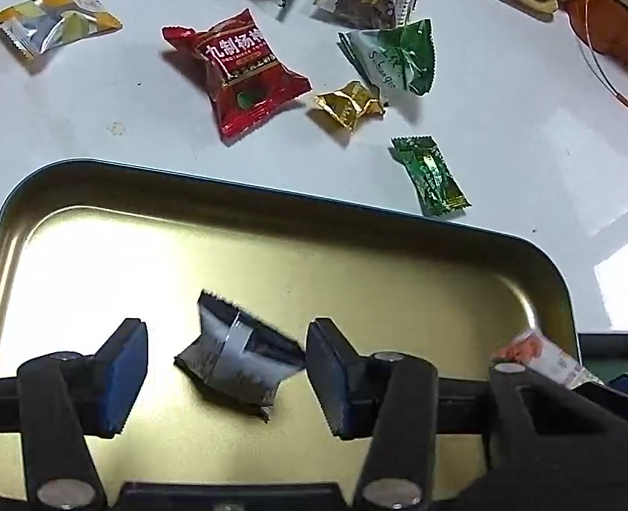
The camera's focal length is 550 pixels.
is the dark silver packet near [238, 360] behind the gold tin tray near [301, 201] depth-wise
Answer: nope
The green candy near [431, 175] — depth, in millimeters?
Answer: 335 millimeters
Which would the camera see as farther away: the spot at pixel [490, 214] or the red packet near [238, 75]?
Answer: the spot at pixel [490, 214]
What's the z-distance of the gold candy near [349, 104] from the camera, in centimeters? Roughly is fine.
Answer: 33 centimeters
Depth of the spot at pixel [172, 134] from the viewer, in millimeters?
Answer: 301 millimeters
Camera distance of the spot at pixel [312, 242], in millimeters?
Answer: 289 millimeters
